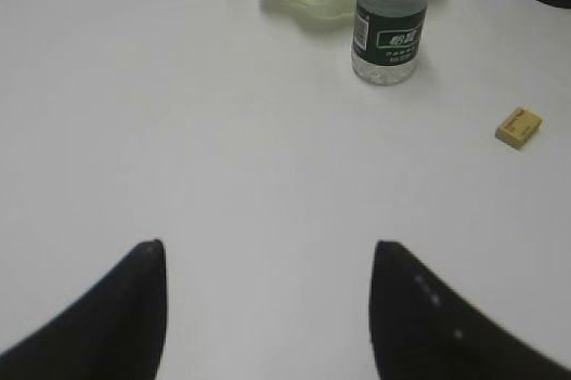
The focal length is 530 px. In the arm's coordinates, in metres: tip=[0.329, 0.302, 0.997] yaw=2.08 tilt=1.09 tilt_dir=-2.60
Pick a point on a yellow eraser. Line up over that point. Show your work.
Yellow eraser: at (522, 122)
Going straight down, the gripper lands: below the image
Offset right in the image ≈ 0.198 m
Offset up in the image ≈ 0.241 m
Image right, in the arm's axes = (cos(yaw), sin(yaw)) = (cos(2.08), sin(2.08)) = (-0.487, 0.873)
Image up, in the arm's axes = (-sin(yaw), cos(yaw)) = (-0.873, -0.487)
Move = offset right · image right + offset up · image up = 0.198 · (-0.487, 0.873) + 0.241 · (-0.873, -0.487) = (-0.307, 0.055) m
Target = tip + move = (0.329, 0.302) + (-0.307, 0.055) = (0.022, 0.357) m
Length of the move = √((-0.307)² + 0.055²) = 0.312 m
Lined up before moving (within 0.02 m)? 0.312 ≥ 0.02, so no
